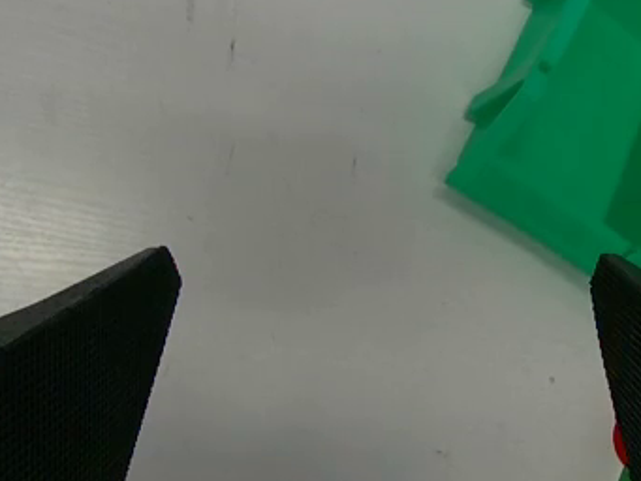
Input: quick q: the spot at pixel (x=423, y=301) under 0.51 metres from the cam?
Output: Yes.
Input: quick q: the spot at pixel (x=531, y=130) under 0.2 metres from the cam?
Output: No.
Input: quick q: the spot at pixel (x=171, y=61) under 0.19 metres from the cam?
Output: No.
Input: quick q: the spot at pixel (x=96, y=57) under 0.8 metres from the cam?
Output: Yes.
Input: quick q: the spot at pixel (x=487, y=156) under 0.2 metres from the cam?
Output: No.
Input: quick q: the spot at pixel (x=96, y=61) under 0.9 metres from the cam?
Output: Yes.
